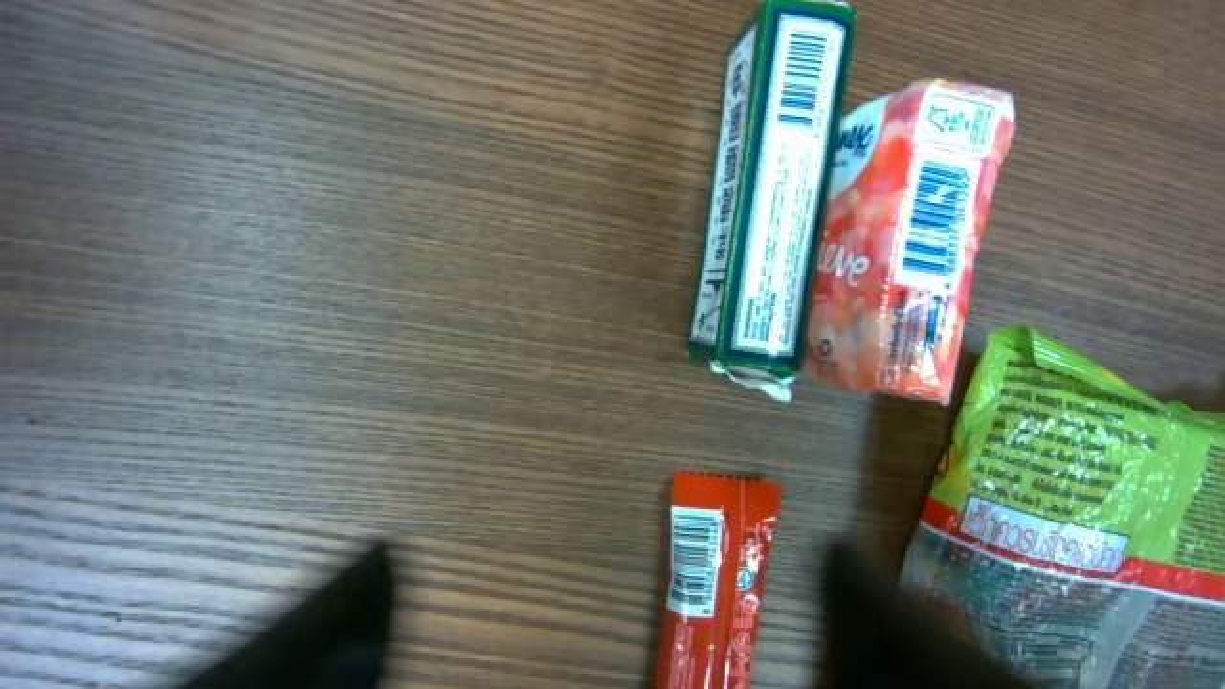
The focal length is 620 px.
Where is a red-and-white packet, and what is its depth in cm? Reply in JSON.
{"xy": [724, 508], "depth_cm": 19.2}
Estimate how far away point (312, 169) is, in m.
0.17
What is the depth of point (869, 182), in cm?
15.0
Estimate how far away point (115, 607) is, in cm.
17.1
